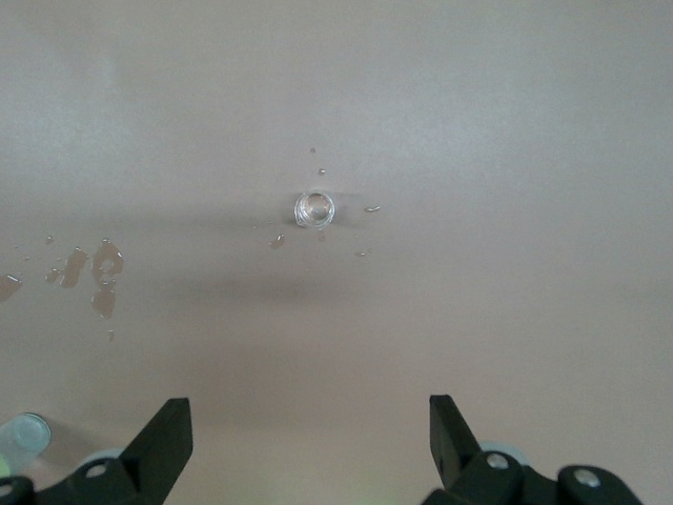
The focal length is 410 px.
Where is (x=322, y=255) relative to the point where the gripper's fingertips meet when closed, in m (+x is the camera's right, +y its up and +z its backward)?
(-0.013, 0.058, -0.432)

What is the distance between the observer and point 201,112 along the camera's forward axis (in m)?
0.56

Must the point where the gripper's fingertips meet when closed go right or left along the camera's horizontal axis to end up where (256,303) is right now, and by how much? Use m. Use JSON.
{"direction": "left", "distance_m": 0.114}

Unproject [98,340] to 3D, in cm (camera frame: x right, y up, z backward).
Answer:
(-37.8, -13.5, -63.4)

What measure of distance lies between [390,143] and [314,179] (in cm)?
11.6

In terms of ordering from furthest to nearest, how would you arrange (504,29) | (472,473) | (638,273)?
(638,273), (504,29), (472,473)

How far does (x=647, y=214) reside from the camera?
566mm

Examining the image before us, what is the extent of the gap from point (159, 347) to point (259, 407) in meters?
0.18

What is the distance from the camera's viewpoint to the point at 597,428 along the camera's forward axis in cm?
63.5

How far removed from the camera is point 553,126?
1.800 feet

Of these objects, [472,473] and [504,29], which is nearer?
[472,473]

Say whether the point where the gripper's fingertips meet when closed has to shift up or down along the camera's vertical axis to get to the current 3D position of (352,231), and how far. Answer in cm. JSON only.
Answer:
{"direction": "up", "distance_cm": 9.2}

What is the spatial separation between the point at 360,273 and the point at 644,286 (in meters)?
0.41

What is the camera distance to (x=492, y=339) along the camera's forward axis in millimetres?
612

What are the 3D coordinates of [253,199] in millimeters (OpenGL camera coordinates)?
(-121, 79, -583)

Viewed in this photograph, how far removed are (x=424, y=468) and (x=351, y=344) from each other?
0.25 metres

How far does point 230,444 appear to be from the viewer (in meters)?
0.66

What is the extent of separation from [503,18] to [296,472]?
74.2 centimetres

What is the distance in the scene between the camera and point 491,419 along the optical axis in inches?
25.14

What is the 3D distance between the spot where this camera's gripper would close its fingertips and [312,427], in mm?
537

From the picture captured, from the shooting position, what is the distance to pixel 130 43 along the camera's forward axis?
54.4 cm

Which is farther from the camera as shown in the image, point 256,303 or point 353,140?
point 256,303

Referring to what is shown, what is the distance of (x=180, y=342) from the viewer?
2.068 feet

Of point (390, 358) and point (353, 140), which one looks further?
point (390, 358)

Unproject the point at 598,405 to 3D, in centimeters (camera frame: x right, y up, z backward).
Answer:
(40.5, -23.5, -62.7)

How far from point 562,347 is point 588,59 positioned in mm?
406

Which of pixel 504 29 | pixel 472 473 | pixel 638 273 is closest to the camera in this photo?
pixel 472 473
